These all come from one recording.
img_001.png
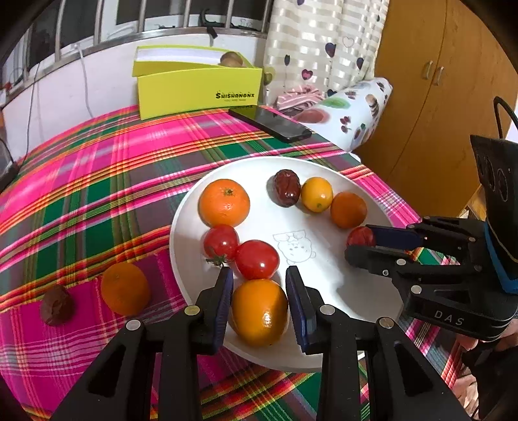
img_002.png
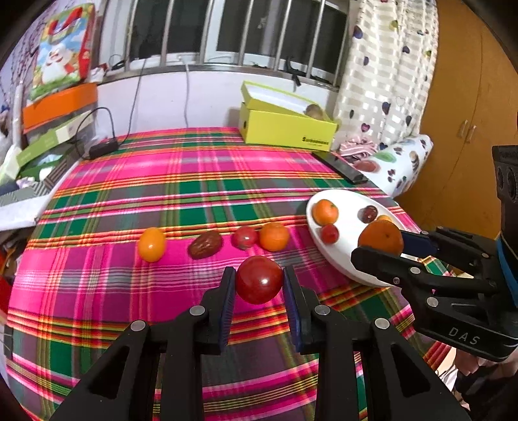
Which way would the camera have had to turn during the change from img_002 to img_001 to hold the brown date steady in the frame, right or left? right
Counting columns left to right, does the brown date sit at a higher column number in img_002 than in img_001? no
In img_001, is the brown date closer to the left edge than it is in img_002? no
